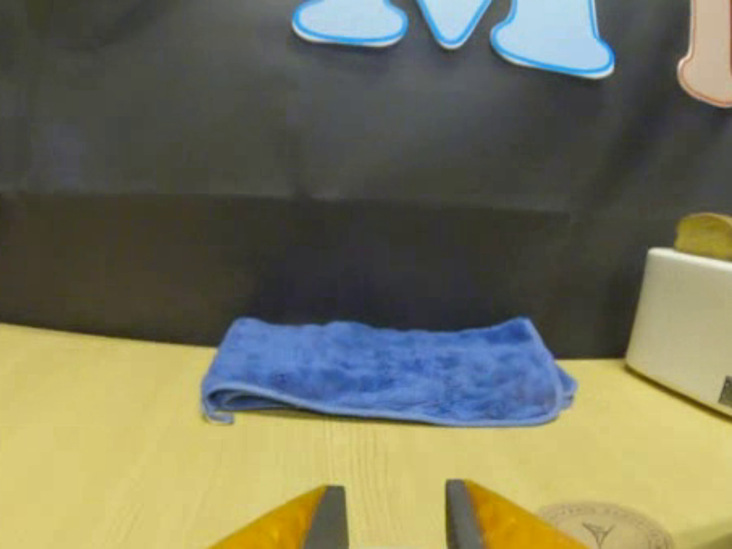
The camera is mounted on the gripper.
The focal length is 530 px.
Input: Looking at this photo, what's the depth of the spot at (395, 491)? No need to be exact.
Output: 12 inches, roughly.
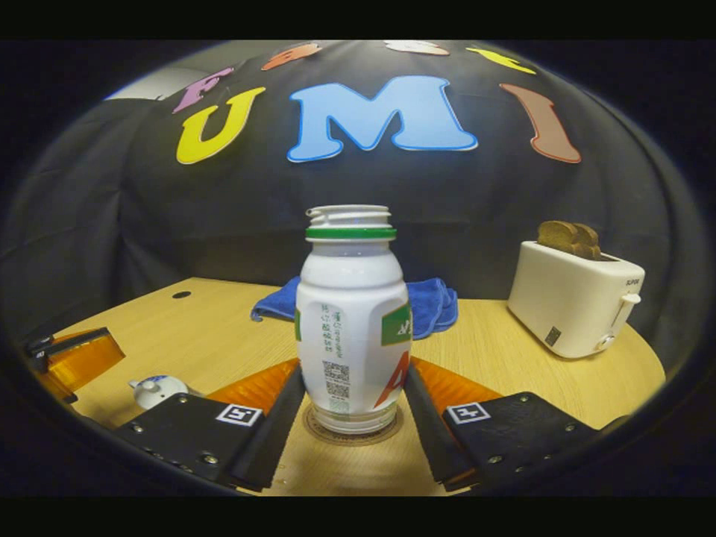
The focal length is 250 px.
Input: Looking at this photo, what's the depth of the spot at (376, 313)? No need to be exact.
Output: 4 inches, roughly.
